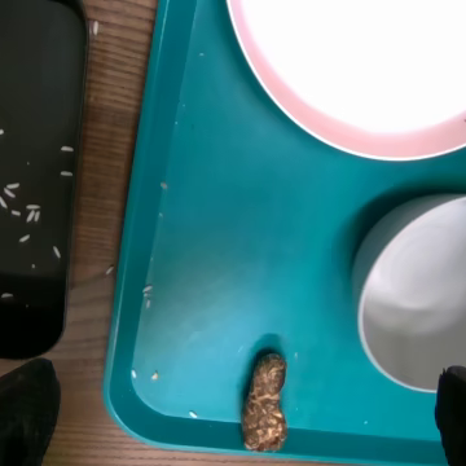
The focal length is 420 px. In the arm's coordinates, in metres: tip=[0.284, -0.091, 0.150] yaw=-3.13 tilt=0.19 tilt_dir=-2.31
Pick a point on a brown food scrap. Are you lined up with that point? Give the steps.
Brown food scrap: pixel (264, 429)
Spot straight below the gripper: (213, 208)
Error right in the image: about 0.028 m
Error up in the image: about -0.140 m
Image right, in the arm's axes = (cos(yaw), sin(yaw)) = (cos(-3.13), sin(-3.13)) = (-1.000, -0.012)
Image up, in the arm's axes = (-sin(yaw), cos(yaw)) = (0.012, -1.000)
Move = error right * image right + error up * image up = 0.028 * (-1.000, -0.012) + (-0.140) * (0.012, -1.000) = (-0.030, 0.140) m
Target = tip + move = (0.284, -0.091) + (-0.030, 0.140) = (0.254, 0.049) m
Length of the move = sqrt((-0.030)^2 + 0.140^2) = 0.143 m
Lined up (within 0.02 m)? 0.143 >= 0.02, so no
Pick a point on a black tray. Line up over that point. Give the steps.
Black tray: pixel (25, 91)
Spot straight below the gripper: (213, 208)
Error right in the image: about -0.093 m
Error up in the image: about 0.064 m
Image right, in the arm's axes = (cos(yaw), sin(yaw)) = (cos(-3.13), sin(-3.13)) = (-1.000, -0.012)
Image up, in the arm's axes = (-sin(yaw), cos(yaw)) = (0.012, -1.000)
Move = error right * image right + error up * image up = -0.093 * (-1.000, -0.012) + 0.064 * (0.012, -1.000) = (0.094, -0.063) m
Target = tip + move = (0.284, -0.091) + (0.094, -0.063) = (0.378, -0.154) m
Length of the move = sqrt(0.094^2 + (-0.063)^2) = 0.113 m
Lined up to begin with (within 0.02 m)? 0.113 >= 0.02, so no
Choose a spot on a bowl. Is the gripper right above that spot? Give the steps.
Bowl: pixel (453, 259)
Spot straight below the gripper: (213, 208)
Error right in the image: about 0.151 m
Error up in the image: about -0.035 m
Image right, in the arm's axes = (cos(yaw), sin(yaw)) = (cos(-3.13), sin(-3.13)) = (-1.000, -0.012)
Image up, in the arm's axes = (-sin(yaw), cos(yaw)) = (0.012, -1.000)
Move = error right * image right + error up * image up = 0.151 * (-1.000, -0.012) + (-0.035) * (0.012, -1.000) = (-0.151, 0.033) m
Target = tip + move = (0.284, -0.091) + (-0.151, 0.033) = (0.133, -0.058) m
Length of the move = sqrt((-0.151)^2 + 0.033^2) = 0.155 m
Lined up (within 0.02 m)? 0.155 >= 0.02, so no
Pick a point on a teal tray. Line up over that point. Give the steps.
Teal tray: pixel (255, 205)
Spot straight below the gripper: (213, 208)
Error right in the image: about 0.024 m
Error up in the image: about 0.002 m
Image right, in the arm's axes = (cos(yaw), sin(yaw)) = (cos(-3.13), sin(-3.13)) = (-1.000, -0.012)
Image up, in the arm's axes = (-sin(yaw), cos(yaw)) = (0.012, -1.000)
Move = error right * image right + error up * image up = 0.024 * (-1.000, -0.012) + 0.002 * (0.012, -1.000) = (-0.024, -0.002) m
Target = tip + move = (0.284, -0.091) + (-0.024, -0.002) = (0.260, -0.093) m
Length of the move = sqrt((-0.024)^2 + (-0.002)^2) = 0.024 m
Lined up to begin with (within 0.02 m)? 0.024 >= 0.02, so no
